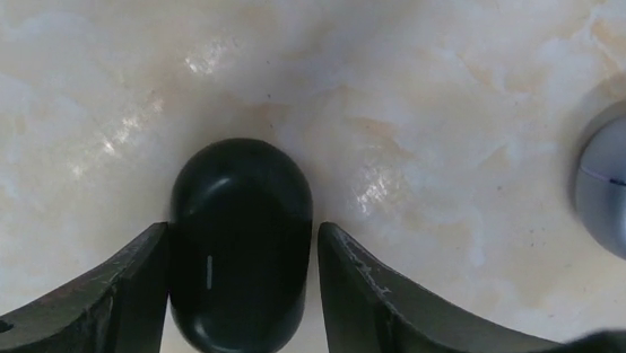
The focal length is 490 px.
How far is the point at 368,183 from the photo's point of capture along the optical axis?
0.151 m

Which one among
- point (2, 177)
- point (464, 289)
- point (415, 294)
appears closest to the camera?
point (415, 294)

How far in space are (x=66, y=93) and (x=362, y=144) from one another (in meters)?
0.088

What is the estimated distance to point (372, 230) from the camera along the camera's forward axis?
0.155 meters

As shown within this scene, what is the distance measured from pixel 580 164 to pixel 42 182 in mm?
159

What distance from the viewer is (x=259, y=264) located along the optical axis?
0.427 feet

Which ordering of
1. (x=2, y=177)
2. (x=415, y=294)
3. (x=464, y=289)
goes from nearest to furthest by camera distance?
(x=415, y=294), (x=2, y=177), (x=464, y=289)

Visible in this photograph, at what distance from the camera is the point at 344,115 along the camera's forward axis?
0.472 ft

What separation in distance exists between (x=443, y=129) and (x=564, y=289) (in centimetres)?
6.9

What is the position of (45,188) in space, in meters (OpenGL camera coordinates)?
(-0.082, -0.004, -0.141)

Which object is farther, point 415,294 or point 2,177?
point 2,177

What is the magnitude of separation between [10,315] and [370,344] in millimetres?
61

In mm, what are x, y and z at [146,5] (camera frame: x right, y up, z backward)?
(-46, 47, -129)

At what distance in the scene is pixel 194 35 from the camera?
13.3 cm

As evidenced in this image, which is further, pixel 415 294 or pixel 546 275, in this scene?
pixel 546 275

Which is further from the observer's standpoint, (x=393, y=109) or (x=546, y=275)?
(x=546, y=275)

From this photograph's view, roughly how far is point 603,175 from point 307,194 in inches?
3.13

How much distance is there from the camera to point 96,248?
0.487 feet

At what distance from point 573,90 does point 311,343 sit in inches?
4.40

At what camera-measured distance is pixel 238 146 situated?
0.432 feet

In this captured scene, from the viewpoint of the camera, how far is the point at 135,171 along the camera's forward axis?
142 mm

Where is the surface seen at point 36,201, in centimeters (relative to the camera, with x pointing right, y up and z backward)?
(-8.5, -0.8, -14.2)

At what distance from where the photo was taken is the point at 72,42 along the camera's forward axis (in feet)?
0.426
